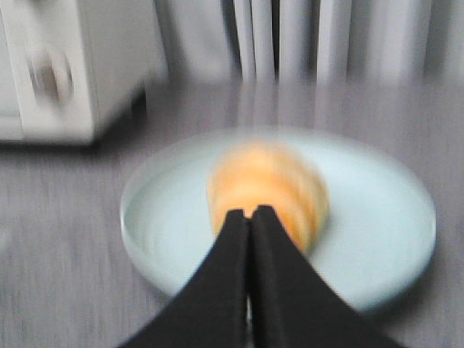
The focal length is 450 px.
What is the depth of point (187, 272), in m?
0.26
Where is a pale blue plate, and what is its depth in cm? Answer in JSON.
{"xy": [374, 247], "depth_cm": 28.4}
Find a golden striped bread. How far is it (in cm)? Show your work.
Location: (259, 174)
Endpoints: (209, 181), (328, 206)
Size in the image = sqrt((328 - 209)**2 + (206 - 181)**2) = 122 px
Real size ~ 8.0 cm
Distance from the camera = focal length * real size / size in the image = 450 * 8.0 / 122 = 29.5 cm
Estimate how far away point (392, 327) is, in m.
0.23
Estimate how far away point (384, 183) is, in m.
0.34
